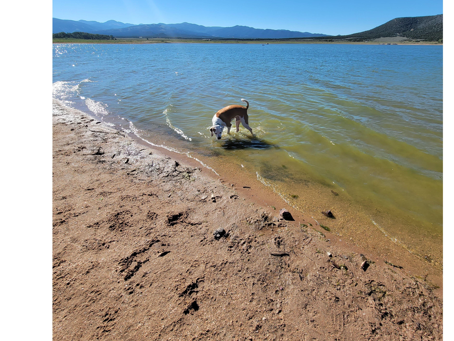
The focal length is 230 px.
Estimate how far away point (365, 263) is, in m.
3.492
